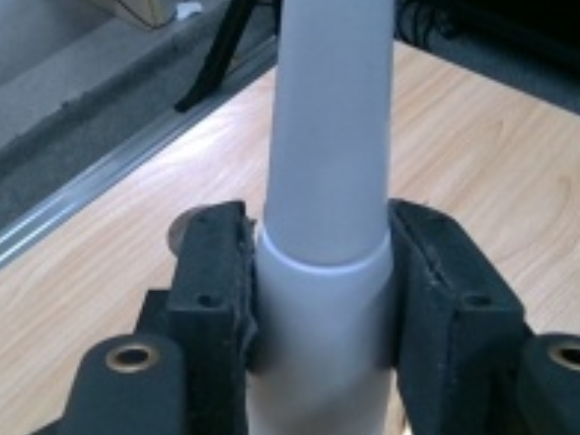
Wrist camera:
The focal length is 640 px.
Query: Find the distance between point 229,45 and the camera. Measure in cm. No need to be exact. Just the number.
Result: 145
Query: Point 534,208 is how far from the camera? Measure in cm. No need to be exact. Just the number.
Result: 42
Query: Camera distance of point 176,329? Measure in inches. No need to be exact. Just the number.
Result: 3
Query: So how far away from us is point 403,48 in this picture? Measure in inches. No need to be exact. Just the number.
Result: 21
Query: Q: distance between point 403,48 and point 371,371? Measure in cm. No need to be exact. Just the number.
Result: 48
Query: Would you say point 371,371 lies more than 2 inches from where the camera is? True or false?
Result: True.
